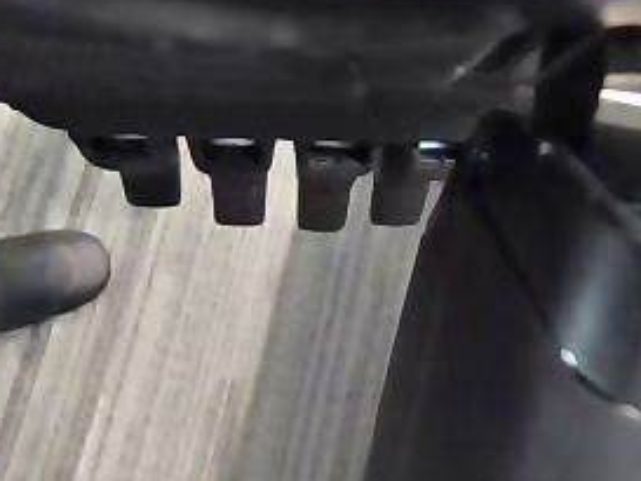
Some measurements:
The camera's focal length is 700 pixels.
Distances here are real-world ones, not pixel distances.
[request] I'd like to know the distance between point <623, 156> and point <198, 130>. Tell me briefly.
[reply] The straight-line distance between point <623, 156> and point <198, 130> is 2.0 inches.
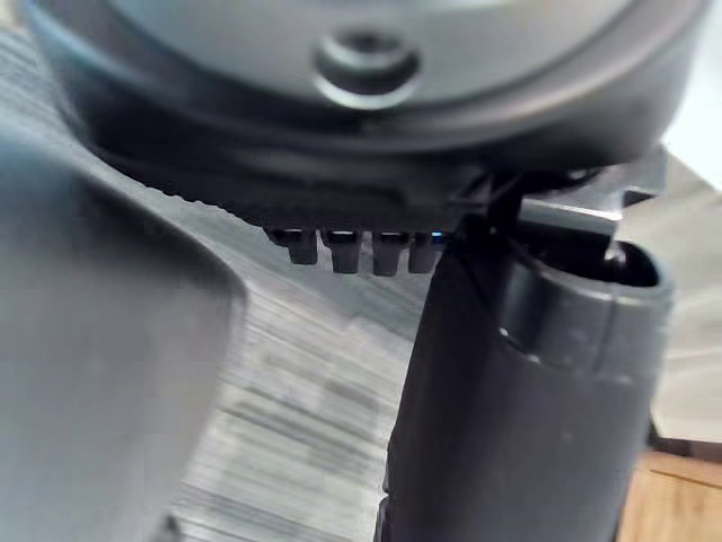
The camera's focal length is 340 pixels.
[request] I'd like to know the distance between point <29, 271> and point <124, 286>. Tell me briefly.
[reply] The straight-line distance between point <29, 271> and point <124, 286> is 1.9 inches.
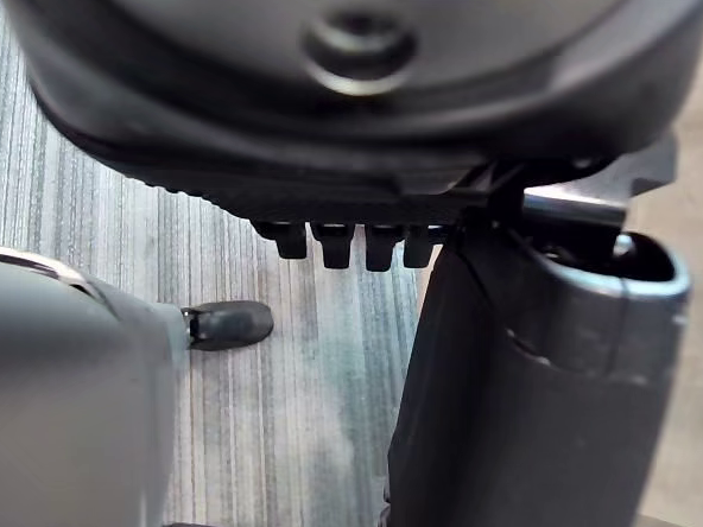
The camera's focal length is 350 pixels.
[request] I'd like to know the distance between point <177, 207> and point <565, 306>. Tell me briefly.
[reply] The straight-line distance between point <177, 207> and point <565, 306> is 22.6 inches.
